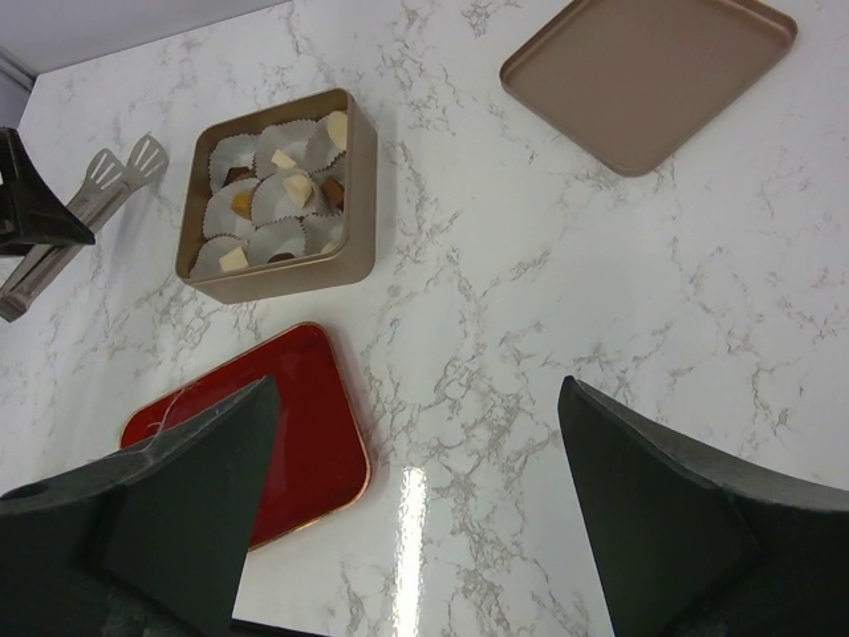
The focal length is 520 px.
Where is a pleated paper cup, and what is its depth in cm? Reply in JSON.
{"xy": [234, 151], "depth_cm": 56.5}
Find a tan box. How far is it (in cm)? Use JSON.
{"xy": [349, 264], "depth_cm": 46.0}
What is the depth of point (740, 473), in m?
0.08
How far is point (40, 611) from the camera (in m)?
0.06
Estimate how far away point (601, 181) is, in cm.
43.8
